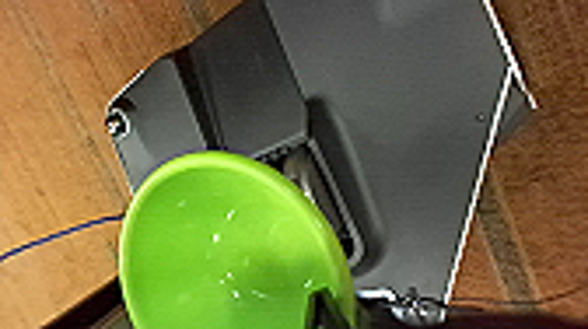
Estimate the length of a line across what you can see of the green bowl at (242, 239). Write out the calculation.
True span ~ 10.1 cm
Edges: (124, 239), (334, 239)
Span in pixels = 334 - 124 = 210 px
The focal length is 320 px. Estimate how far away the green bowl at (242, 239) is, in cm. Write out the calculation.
Distance = focal length * true span / span in pixels = 320 * 10.1 / 210 = 15.4 cm
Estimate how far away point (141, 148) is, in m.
0.604
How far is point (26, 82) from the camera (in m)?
1.140
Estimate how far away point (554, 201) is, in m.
0.579
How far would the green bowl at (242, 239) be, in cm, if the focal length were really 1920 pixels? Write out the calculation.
Distance = focal length * true span / span in pixels = 1920 * 10.1 / 210 = 92.3 cm
